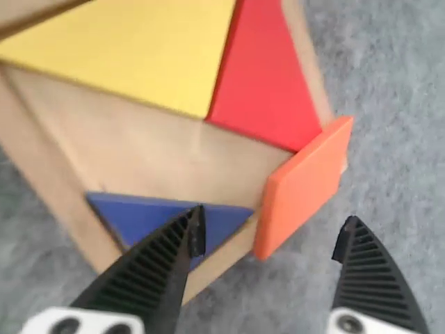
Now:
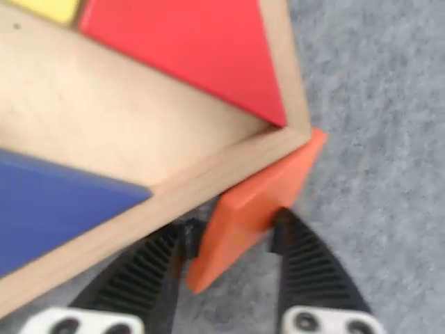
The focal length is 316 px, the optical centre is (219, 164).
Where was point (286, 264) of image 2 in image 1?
on the gripper
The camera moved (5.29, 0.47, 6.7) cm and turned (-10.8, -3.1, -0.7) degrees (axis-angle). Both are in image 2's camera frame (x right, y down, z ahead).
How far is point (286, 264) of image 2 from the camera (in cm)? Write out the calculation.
In image 1: it moves with the camera, so can't triangulate
Depth ≈ 9.5 cm
